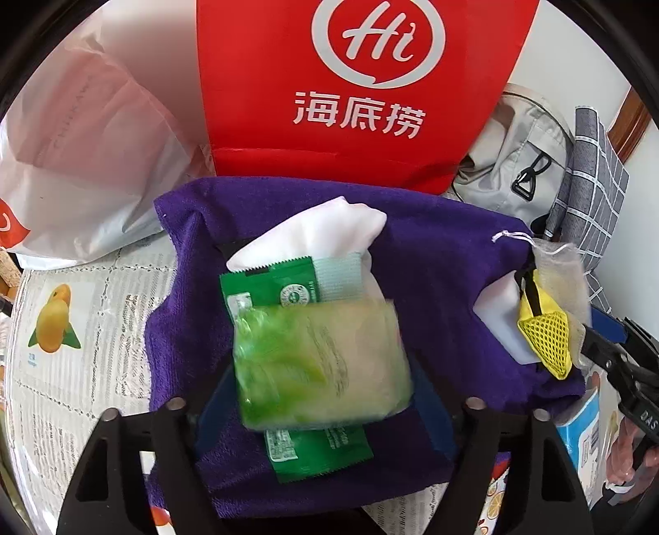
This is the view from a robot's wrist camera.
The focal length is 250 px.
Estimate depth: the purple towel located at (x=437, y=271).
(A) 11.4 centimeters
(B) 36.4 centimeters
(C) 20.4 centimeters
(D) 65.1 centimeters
(C) 20.4 centimeters
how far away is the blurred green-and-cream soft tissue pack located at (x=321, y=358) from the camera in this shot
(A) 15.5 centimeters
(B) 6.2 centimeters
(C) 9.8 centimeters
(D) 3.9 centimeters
(C) 9.8 centimeters
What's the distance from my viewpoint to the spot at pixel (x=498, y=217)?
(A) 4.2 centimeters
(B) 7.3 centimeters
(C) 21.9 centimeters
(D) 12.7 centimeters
(C) 21.9 centimeters
